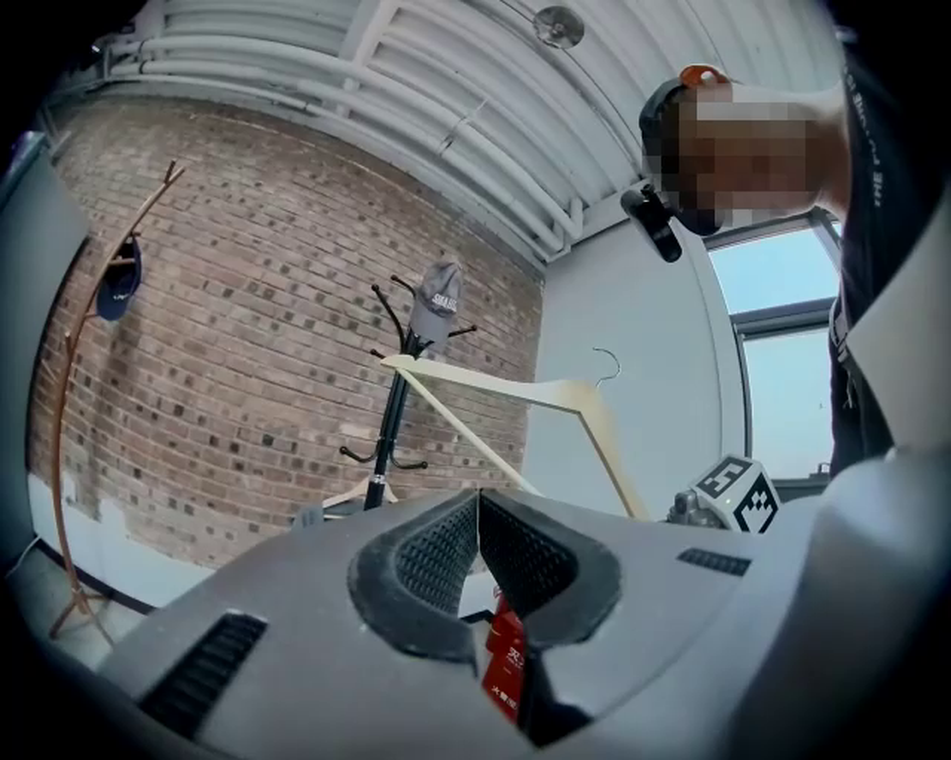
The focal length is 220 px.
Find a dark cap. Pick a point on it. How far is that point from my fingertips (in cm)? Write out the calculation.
Where the fingertips would meet: pixel (493, 482), depth ≈ 11.0 cm
Dark cap: pixel (437, 297), depth ≈ 60.6 cm
Forward = object depth − fingertip depth = 60.6 − 11.0 = 49.6 cm
Right of the fingertips ≈ -12.2 cm
Down from the fingertips ≈ -28.5 cm
Total distance = √(forward² + right² + down²) = √(49.6² + (-12.2)² + (-28.5)²) = 58.5 cm
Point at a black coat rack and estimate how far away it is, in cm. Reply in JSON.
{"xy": [410, 345], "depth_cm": 71.8}
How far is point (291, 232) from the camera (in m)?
0.713
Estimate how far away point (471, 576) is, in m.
1.079
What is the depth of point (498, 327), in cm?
138.1
